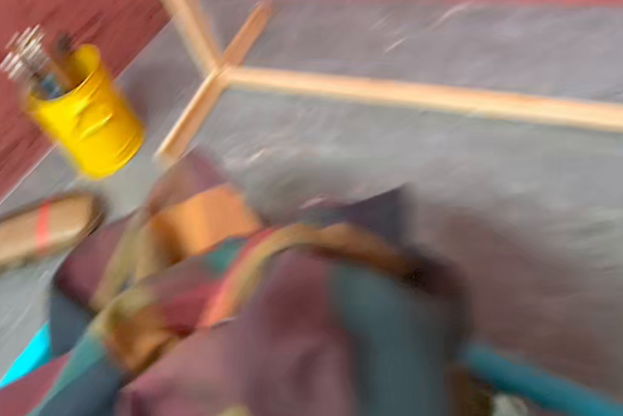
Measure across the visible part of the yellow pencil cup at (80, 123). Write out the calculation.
Physical size ≈ 8.8 cm
Edge pixels: (58, 143), (117, 93)
Size in pixels = √((117 - 58)² + (143 - 93)²) = 77 px
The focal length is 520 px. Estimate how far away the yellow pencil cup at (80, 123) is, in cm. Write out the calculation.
Depth = focal length · physical size / size in pixels = 520 · 8.8 / 77 = 59.4 cm
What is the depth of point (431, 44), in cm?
57.5
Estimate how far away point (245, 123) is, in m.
0.603
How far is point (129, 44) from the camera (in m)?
0.872
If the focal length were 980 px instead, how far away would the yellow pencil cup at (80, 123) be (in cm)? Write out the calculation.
Depth = focal length · physical size / size in pixels = 980 · 8.8 / 77 = 112.0 cm
